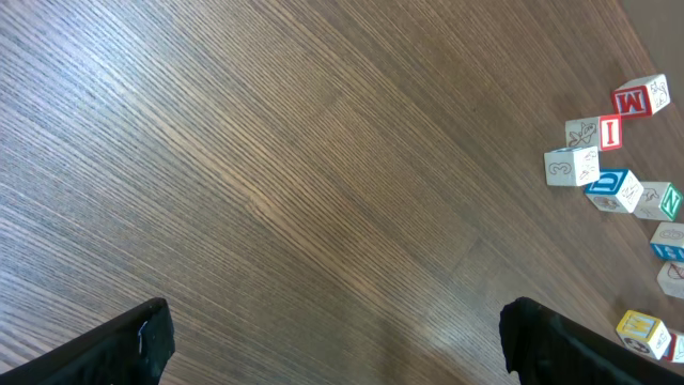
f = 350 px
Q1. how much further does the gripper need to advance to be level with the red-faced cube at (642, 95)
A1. about 26.0 centimeters

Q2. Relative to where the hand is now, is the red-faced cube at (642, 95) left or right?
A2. right

